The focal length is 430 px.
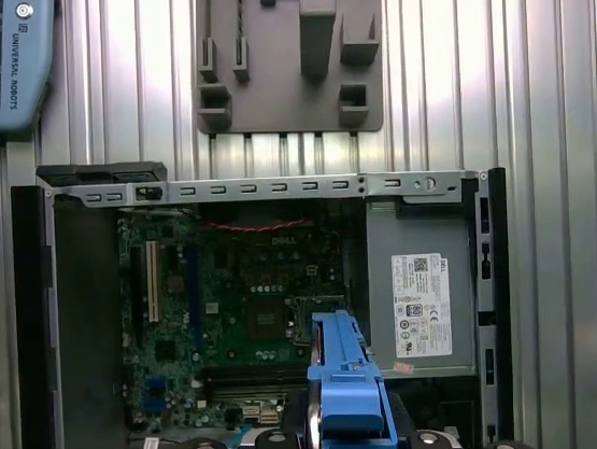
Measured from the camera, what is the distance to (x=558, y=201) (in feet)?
1.557

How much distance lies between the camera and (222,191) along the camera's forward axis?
1.016 ft

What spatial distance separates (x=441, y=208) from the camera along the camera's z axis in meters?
0.318

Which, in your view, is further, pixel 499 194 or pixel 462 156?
pixel 462 156

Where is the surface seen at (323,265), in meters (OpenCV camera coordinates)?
(0.027, 0.044, 0.458)

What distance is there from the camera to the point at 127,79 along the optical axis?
0.495 m

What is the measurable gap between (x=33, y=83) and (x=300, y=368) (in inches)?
16.27

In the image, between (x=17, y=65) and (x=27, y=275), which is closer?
(x=27, y=275)

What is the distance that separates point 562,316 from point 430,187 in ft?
0.956

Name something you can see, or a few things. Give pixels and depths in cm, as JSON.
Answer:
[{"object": "teach pendant", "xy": [10, 55], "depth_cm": 46.2}, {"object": "motherboard", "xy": [251, 300], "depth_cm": 45.9}, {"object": "blue rail", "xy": [347, 382], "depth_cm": 13.3}]

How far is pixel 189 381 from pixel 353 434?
0.387m

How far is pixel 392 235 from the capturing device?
1.048ft

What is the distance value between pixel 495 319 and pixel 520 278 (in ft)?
0.654

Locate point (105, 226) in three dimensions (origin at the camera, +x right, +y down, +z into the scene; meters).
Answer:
(-0.195, 0.002, 0.438)

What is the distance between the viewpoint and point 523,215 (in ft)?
1.559

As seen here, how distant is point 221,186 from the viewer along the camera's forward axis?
31.0 centimetres

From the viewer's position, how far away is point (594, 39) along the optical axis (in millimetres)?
483

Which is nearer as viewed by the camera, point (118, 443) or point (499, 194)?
point (499, 194)
